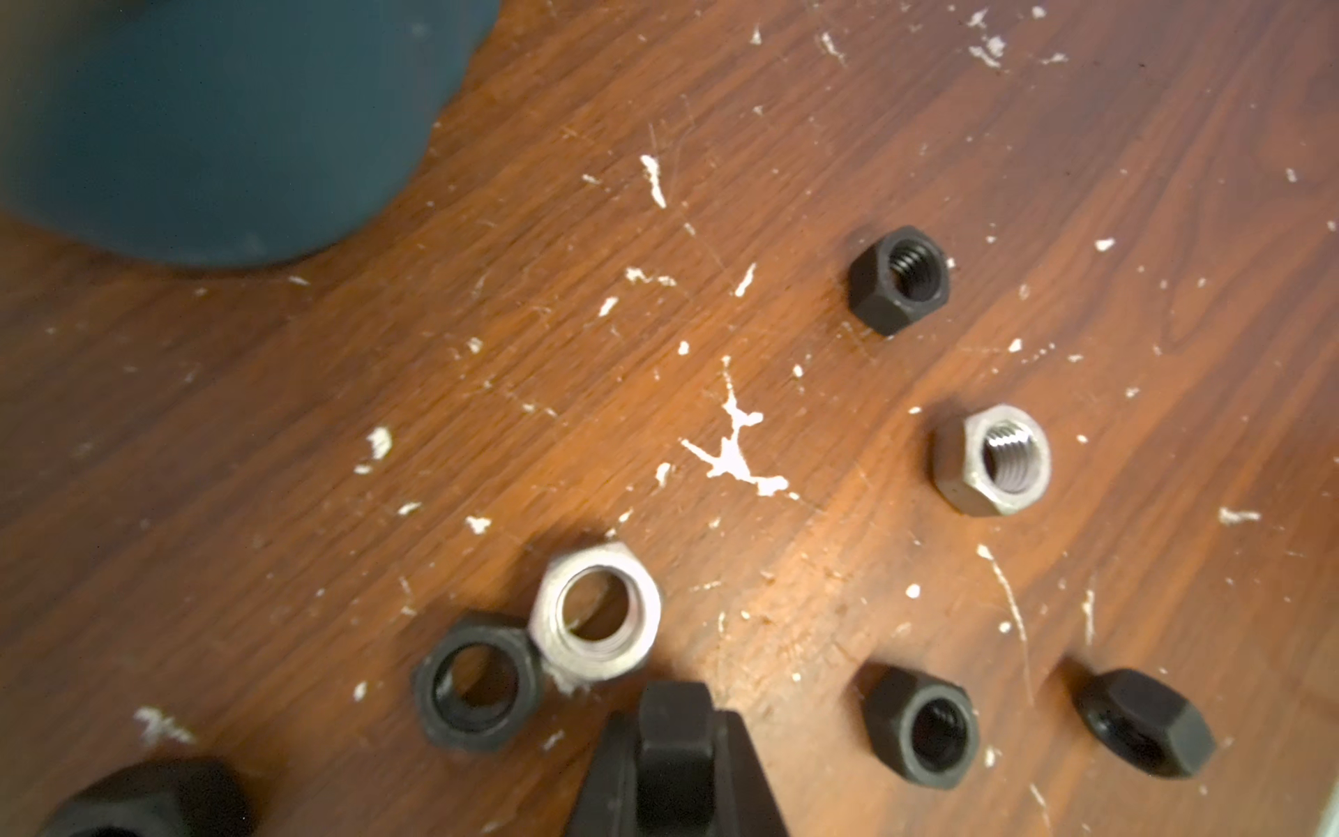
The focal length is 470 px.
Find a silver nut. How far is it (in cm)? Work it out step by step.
Pixel: (992, 448)
Edge pixels: (936, 483), (1048, 445)
Size in the image = sqrt((1048 - 936)**2 + (483 - 445)**2) = 118 px
Real size ~ 2.8 cm
Depth = focal length * real size / size in the image = 470 * 2.8 / 118 = 11.2 cm
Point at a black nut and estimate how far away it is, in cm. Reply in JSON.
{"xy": [899, 271], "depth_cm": 12.0}
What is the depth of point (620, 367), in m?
0.106
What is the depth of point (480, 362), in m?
0.099
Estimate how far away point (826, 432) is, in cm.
11.6
